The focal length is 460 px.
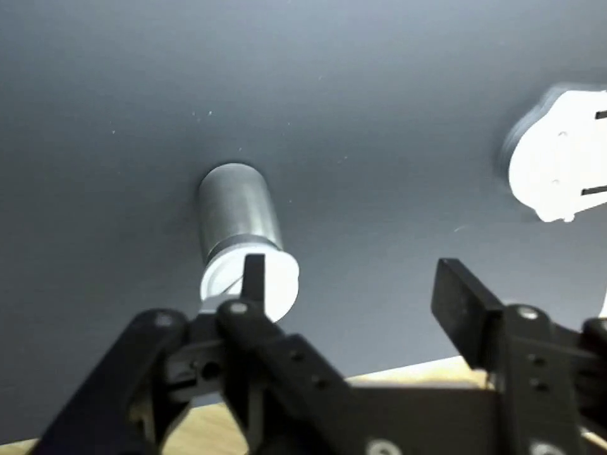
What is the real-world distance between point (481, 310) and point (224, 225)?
0.337 metres

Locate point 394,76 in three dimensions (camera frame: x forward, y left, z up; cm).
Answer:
(60.2, -11.4, 19.2)

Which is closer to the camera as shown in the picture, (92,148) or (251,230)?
(251,230)

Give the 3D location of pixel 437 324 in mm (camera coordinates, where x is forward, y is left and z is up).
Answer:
(807, -225, -165)

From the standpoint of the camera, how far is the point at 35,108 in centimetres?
52.4

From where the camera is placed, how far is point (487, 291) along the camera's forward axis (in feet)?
0.462

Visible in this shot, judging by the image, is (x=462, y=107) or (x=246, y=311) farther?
(x=462, y=107)

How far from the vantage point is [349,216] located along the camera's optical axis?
67.6 cm

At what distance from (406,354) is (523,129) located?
411 millimetres

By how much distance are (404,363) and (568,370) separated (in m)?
0.777

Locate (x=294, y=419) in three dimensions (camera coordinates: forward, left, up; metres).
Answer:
(0.083, 0.002, -0.034)

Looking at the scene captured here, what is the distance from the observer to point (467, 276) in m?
0.150

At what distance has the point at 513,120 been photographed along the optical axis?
0.668 m

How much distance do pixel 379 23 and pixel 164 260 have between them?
41.9cm

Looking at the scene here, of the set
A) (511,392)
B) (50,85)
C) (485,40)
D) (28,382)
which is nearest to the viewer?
(511,392)

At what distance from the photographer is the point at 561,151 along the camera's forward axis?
0.690m

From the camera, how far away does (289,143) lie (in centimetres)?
61.0

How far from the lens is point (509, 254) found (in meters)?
0.772

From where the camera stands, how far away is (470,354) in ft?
0.462

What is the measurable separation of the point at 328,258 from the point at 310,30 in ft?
1.046

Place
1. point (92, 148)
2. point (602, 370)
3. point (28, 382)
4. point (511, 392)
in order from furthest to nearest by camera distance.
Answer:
point (28, 382)
point (92, 148)
point (602, 370)
point (511, 392)

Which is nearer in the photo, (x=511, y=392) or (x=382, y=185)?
(x=511, y=392)

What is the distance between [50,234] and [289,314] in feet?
1.203
